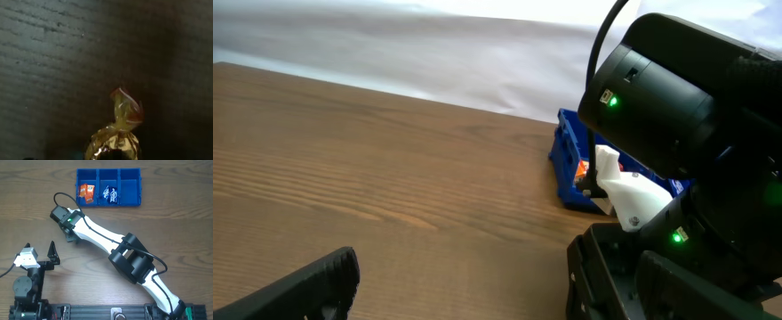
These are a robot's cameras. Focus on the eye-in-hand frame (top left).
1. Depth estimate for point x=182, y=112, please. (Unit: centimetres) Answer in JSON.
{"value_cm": 10.3}
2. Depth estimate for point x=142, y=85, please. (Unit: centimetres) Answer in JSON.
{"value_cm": 10.2}
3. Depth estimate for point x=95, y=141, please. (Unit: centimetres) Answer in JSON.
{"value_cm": 8.6}
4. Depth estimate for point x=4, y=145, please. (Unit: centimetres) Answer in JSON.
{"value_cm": 11.0}
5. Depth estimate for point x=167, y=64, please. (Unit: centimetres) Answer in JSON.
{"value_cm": 10.0}
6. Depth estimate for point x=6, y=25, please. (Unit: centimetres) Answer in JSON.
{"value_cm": 10.1}
